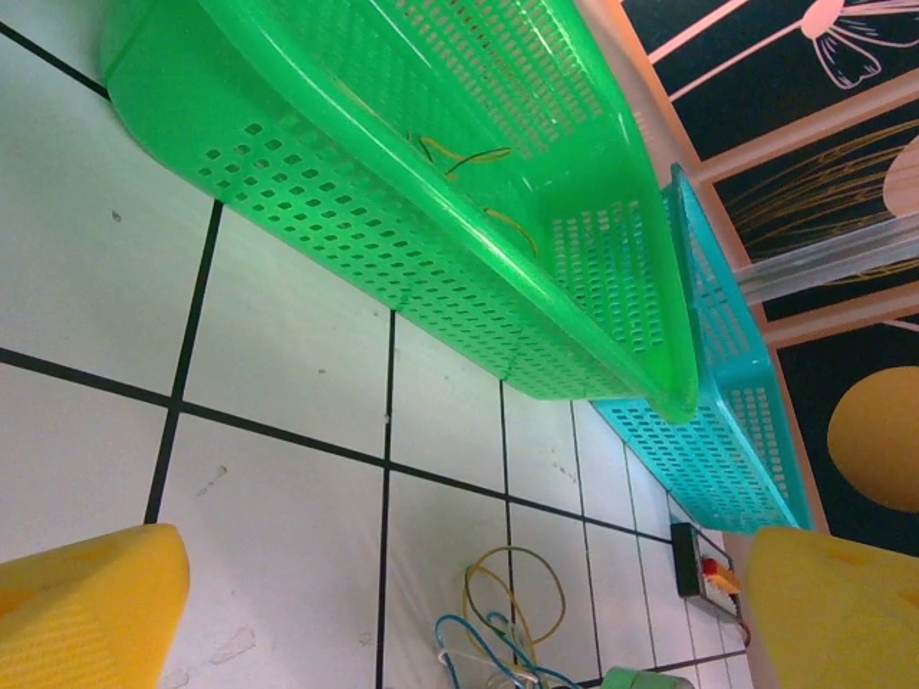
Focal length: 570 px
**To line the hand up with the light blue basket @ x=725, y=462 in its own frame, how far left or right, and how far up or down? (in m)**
0.218 m to the right; 0.220 m down

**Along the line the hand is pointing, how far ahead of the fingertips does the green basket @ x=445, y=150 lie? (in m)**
0.315 m

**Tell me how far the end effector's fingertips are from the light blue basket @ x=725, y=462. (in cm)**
43.6 cm

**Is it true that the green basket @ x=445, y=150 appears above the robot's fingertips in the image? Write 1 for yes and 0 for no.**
1

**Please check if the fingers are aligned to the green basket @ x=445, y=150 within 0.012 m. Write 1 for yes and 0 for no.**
0

